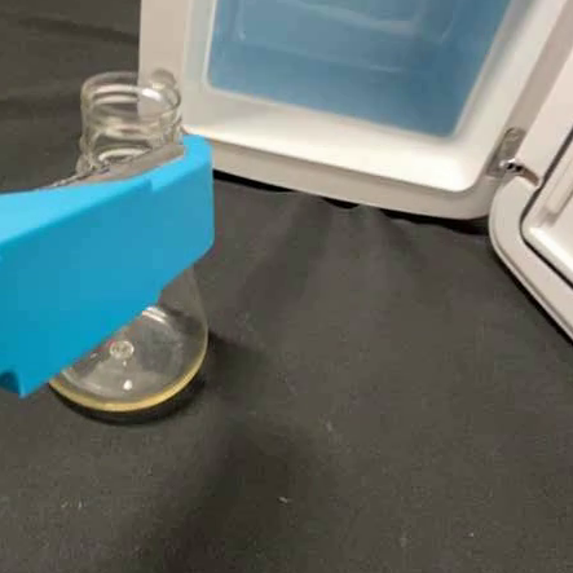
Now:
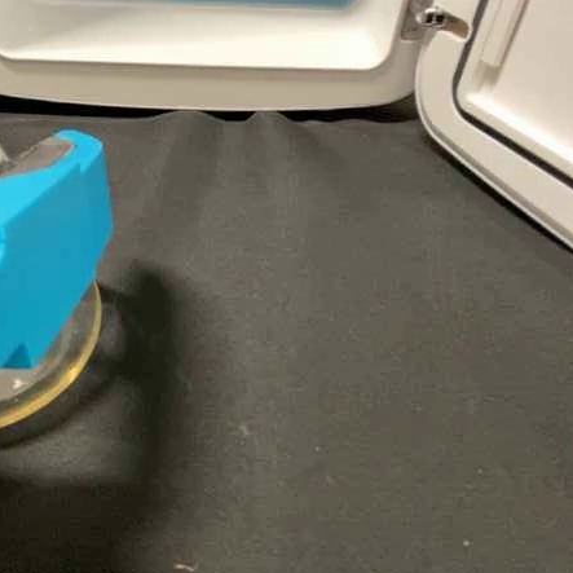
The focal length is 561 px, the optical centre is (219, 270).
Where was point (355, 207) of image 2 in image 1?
[427, 293]
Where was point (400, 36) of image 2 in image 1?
[485, 173]
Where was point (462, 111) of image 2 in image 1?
[524, 239]
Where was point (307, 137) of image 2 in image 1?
[397, 233]
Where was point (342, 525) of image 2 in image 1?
[387, 501]
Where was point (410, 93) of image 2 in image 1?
[485, 216]
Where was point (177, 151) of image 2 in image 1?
[297, 223]
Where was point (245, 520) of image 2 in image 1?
[322, 482]
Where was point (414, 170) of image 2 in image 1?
[478, 275]
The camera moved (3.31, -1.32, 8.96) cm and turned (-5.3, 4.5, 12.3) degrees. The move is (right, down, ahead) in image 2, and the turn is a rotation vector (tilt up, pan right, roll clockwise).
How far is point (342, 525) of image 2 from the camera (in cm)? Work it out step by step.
In image 1: (387, 501)
Lens distortion: small
Corrected for the turn = (387, 501) rotated by (5.3, -4.5, -12.3) degrees = (373, 404)
Parallax in y = 404 - 525 = -121 px
Pixels from centre = 404 - 270 = 134 px
Depth = (focal length · move down - pixels from centre · move ahead) / parallax = (561 · (-1.32) - 134 · 8.96) / (-121) = (-740.52 - 1200.64) / (-121) = -1941.16 / (-121) = 16.0 cm
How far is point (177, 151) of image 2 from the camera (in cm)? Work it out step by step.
In image 1: (297, 223)
Lens distortion: small
Corrected for the turn = (297, 223) rotated by (5.3, -4.5, -12.3) degrees = (236, 160)
Parallax in x = 236 - 177 = 59 px
Pixels from centre = 236 - 219 = 17 px
Depth = (focal length · move right - pixels from centre · move ahead) / parallax = (561 · 3.31 - 17 · 8.96) / 59 = (1856.91 - 152.32) / 59 = 1704.59 / 59 = 28.9 cm
